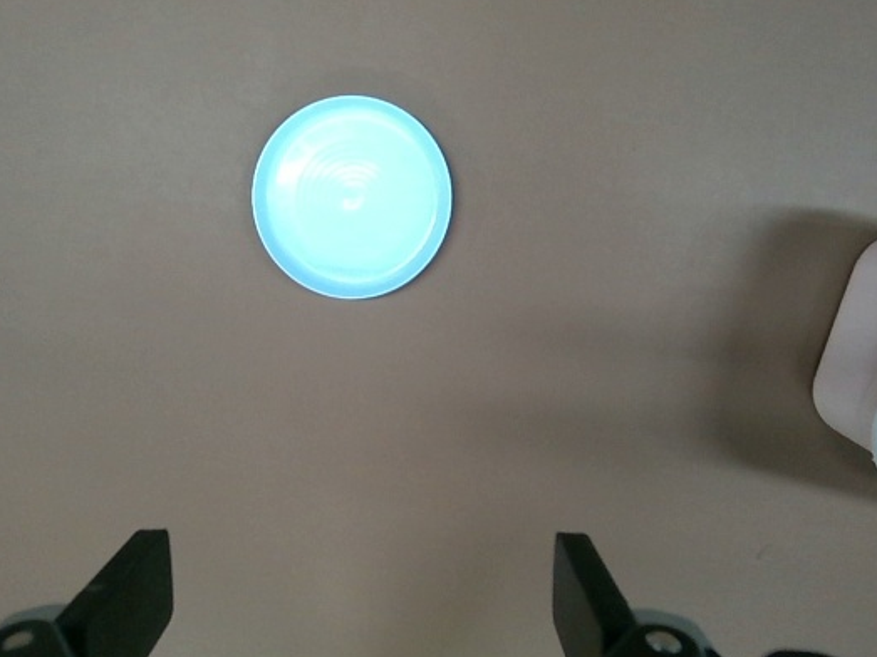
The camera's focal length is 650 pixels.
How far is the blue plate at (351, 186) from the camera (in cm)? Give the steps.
Real size ≈ 18.4 cm
Edge pixels: (352, 96), (352, 297)
Apparent size = 297 − 96 = 201 px
Depth = focal length × real size ÷ apparent size = 650 × 18.4 ÷ 201 = 59.5 cm
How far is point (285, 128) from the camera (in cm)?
59.1
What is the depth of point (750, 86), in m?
0.586
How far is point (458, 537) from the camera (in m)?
0.661
